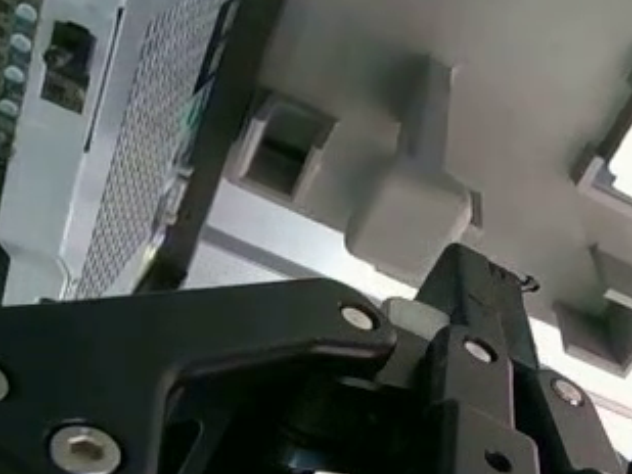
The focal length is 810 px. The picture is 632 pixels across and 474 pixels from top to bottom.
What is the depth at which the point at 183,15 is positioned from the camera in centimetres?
25.1

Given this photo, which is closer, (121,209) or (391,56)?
(121,209)

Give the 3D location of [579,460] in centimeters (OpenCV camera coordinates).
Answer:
(3.5, 3.0, 10.2)

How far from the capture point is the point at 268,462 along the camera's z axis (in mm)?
106

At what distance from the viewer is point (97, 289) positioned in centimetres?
28.4

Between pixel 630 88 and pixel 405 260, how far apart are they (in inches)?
6.45

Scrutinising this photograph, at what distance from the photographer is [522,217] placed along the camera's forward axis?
14.40 inches

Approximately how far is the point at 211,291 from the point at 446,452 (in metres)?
0.04

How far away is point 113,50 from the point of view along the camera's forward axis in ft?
0.63

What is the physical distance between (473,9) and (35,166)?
196 mm

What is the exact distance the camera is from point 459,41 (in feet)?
1.11

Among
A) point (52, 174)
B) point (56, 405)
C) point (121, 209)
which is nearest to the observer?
point (56, 405)

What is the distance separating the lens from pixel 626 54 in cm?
32.9

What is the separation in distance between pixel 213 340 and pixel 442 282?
6.9 centimetres

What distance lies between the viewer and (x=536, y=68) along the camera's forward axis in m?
0.34

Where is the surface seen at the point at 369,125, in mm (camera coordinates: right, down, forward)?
(24, -48, 359)

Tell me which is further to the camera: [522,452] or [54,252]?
[54,252]

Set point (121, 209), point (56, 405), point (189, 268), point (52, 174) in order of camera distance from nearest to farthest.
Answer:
1. point (56, 405)
2. point (52, 174)
3. point (121, 209)
4. point (189, 268)

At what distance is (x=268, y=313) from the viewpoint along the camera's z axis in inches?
4.13

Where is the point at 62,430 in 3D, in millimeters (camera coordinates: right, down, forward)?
(-23, 17, 74)

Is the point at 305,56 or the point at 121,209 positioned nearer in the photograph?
the point at 121,209

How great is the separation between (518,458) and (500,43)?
271 mm

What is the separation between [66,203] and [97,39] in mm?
41
